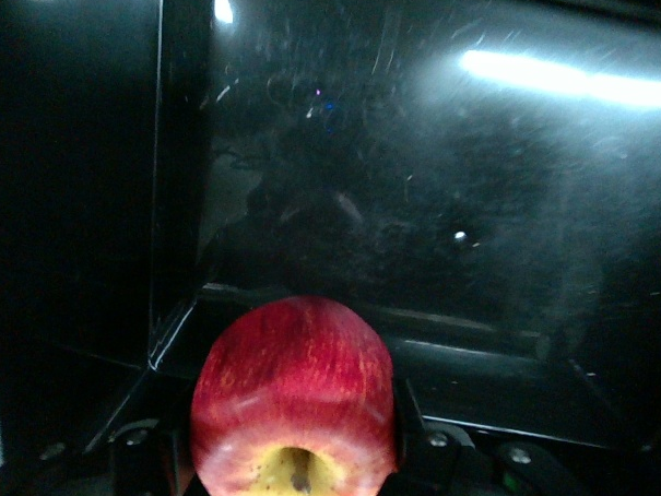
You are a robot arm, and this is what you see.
In terms of depth, which comes first from the camera: the small red apple near (293, 404) or pixel (152, 143)?
=> small red apple near (293, 404)
Which one's further back, pixel (62, 295) or pixel (608, 484)?
=> pixel (608, 484)
Range to pixel (164, 483) in centimeters?
=> 8.8
What is the depth value of pixel (117, 469) in centimeters?
=> 9.9
Which is nearer in depth, pixel (363, 347) or pixel (426, 129)?
=> pixel (363, 347)
How far is pixel (608, 484) away from the small red apple near (293, 404) in centimeters?
=> 21.5
